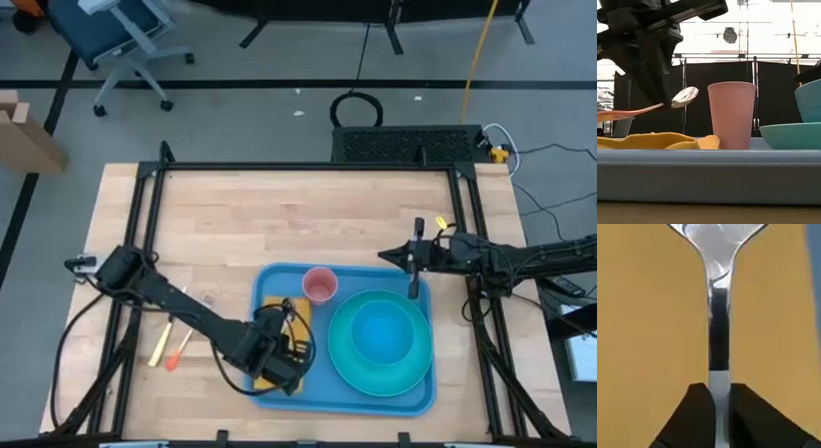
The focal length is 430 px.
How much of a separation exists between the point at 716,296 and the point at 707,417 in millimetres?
31

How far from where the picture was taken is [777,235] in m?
0.17

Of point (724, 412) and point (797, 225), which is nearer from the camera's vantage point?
point (724, 412)

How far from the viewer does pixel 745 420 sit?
0.276 ft

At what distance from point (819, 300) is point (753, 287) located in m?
0.03

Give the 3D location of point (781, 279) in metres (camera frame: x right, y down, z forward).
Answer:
(0.028, -0.022, 0.170)

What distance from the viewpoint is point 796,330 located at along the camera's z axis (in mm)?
173

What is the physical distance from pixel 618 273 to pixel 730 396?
7.4 centimetres

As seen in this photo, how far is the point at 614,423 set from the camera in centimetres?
15.1

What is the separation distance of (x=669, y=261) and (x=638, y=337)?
0.100 ft

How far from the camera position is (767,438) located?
0.251 ft

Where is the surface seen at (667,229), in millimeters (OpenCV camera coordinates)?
(-16, -39, 155)

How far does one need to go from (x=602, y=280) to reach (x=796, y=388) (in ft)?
0.28

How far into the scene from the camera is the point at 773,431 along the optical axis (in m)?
0.08

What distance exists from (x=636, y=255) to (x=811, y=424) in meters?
0.10

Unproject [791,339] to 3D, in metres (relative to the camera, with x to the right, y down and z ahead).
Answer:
(0.032, 0.001, 0.172)

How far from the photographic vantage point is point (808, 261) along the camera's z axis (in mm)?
175

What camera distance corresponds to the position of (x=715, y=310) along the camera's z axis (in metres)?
0.10

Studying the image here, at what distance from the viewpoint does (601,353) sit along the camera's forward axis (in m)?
0.15
